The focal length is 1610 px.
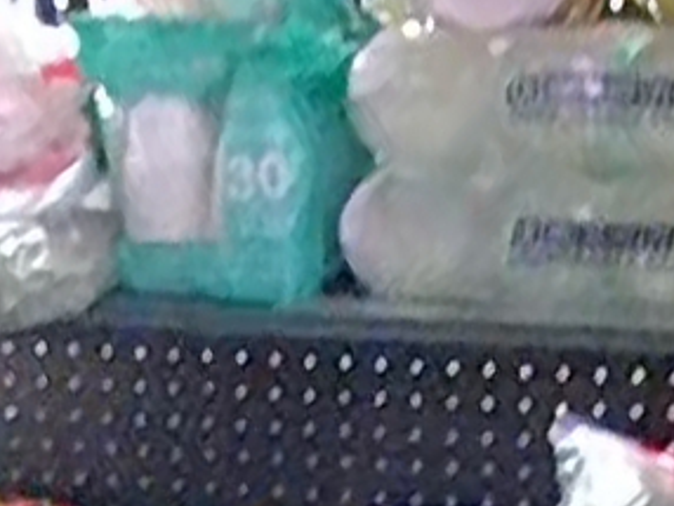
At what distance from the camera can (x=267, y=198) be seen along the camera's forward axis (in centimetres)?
85.8

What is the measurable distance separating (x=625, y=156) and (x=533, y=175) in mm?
86

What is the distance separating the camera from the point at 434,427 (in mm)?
1143

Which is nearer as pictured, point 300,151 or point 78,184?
point 300,151

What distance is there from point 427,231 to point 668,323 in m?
0.141

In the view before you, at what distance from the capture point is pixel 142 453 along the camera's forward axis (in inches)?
47.10

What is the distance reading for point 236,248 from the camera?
86.4 cm

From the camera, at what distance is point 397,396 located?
1141 millimetres

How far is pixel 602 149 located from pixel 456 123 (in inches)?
3.52

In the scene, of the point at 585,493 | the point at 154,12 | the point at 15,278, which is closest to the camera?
the point at 15,278

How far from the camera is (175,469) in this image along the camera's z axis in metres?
1.198

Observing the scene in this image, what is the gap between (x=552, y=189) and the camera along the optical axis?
93.0 centimetres

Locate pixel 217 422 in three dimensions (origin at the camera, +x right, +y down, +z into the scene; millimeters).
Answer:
(-87, 124, 1176)

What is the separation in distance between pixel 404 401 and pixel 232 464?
143 millimetres

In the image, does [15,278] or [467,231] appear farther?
[467,231]

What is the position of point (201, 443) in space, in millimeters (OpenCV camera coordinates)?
(-100, 141, 1184)

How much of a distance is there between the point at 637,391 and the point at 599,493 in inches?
5.63

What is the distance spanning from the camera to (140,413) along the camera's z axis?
1181 millimetres

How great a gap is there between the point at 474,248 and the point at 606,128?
126 mm

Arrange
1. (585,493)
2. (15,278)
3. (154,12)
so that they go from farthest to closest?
(585,493) → (154,12) → (15,278)

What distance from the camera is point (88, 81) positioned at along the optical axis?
0.928 metres

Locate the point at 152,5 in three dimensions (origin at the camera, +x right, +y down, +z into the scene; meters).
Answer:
(-0.103, -0.137, 0.898)
